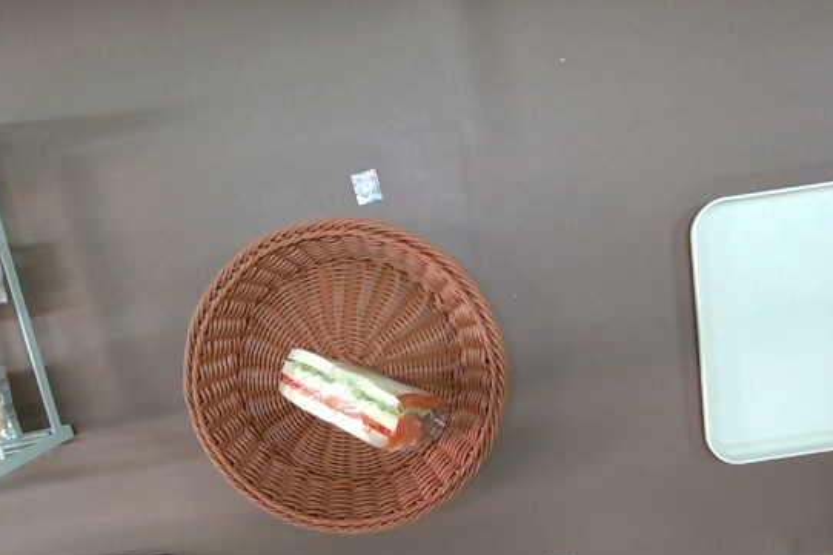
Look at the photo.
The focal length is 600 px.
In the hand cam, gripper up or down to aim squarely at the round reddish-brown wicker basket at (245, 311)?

up

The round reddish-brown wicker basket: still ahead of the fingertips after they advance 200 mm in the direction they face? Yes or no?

Yes.

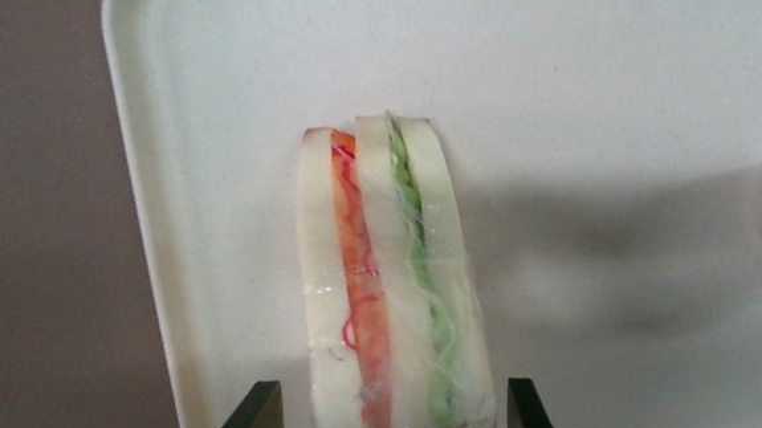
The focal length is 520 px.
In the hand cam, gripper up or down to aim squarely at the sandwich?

up

